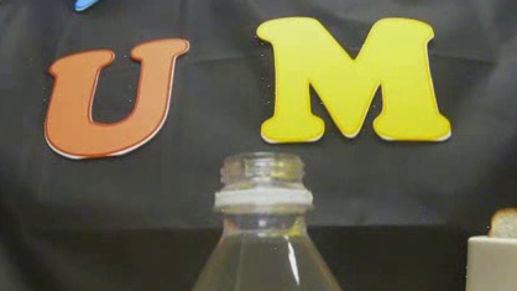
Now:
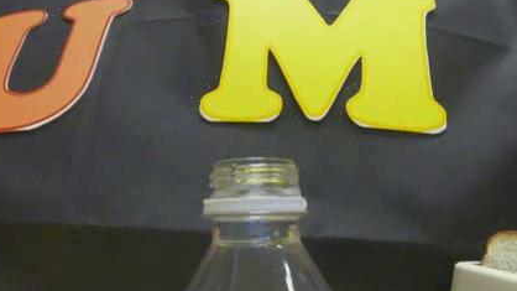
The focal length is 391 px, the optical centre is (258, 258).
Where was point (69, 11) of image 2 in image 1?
[135, 52]
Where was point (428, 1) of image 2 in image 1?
[428, 32]
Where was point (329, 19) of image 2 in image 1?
[352, 54]
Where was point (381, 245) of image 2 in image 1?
[411, 229]
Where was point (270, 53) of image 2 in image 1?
[310, 86]
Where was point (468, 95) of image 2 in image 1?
[465, 107]
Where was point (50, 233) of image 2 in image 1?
[148, 236]
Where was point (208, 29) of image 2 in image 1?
[258, 67]
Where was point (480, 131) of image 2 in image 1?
[478, 135]
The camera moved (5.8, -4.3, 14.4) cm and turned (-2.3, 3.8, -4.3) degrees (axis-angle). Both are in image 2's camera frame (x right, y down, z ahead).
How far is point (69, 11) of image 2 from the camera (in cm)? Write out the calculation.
In image 1: (135, 52)
Lens distortion: too large to triangulate
Depth ~ 46.1 cm
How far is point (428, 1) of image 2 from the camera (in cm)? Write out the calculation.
In image 1: (428, 32)
Lens distortion: too large to triangulate
Depth ~ 43.9 cm
